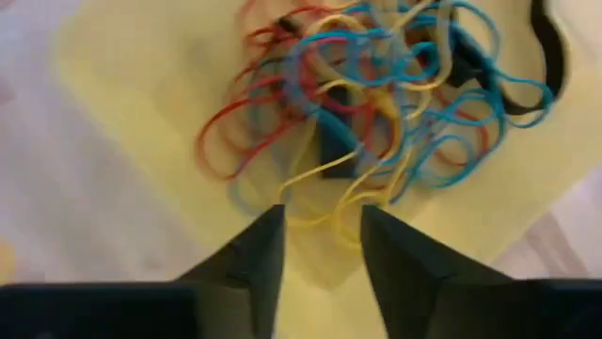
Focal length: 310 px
Straight-line distance, pixel 493,105 to pixel 150,263? Report lengths in centimetres. A rough figure will do. Return JSON. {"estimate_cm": 23}
Check: pixel 64,43 nearer than 8cm to camera? Return JSON. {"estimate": false}
What's the as-the-crow-flies distance from pixel 245,40 to pixel 161,121? Report lengths in centimetres. A rough figure will do. Return JSON. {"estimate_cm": 7}
Camera-to-pixel 346,316 range? Report lengths in centimetres. A rough figure will do. Return JSON. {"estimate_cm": 19}
What depth would a depth sensor at the camera report for pixel 161,121? Report lengths in centimetres. A rough figure will do. Return JSON. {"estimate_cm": 18}
Tell me the distance from the viewpoint to pixel 150,263. Report lengths in centimetres. A rough figure will do. Return JSON. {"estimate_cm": 18}
